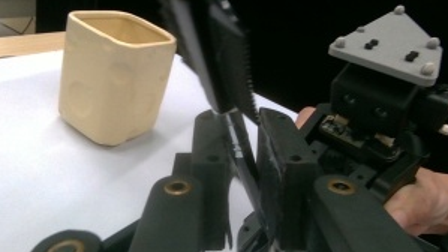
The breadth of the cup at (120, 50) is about 0.094 m.
